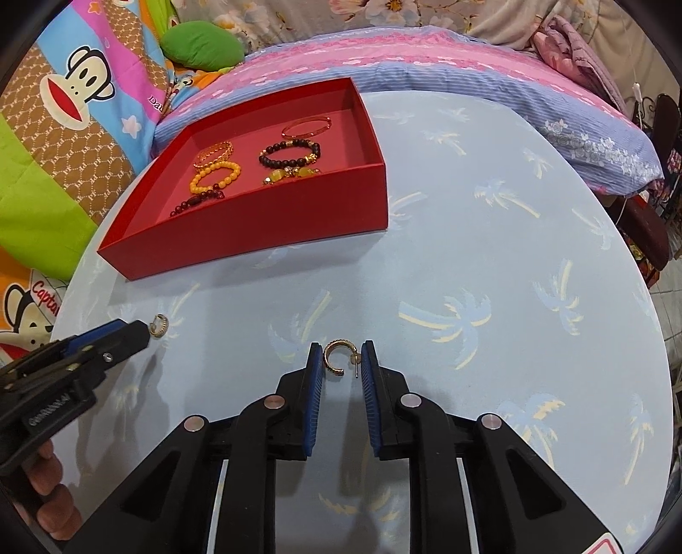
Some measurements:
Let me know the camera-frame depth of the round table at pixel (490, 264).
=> About 14.3 cm.
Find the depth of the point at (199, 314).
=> About 16.2 cm.
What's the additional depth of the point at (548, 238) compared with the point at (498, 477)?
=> About 10.0 cm.
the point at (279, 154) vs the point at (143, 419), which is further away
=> The point at (279, 154).
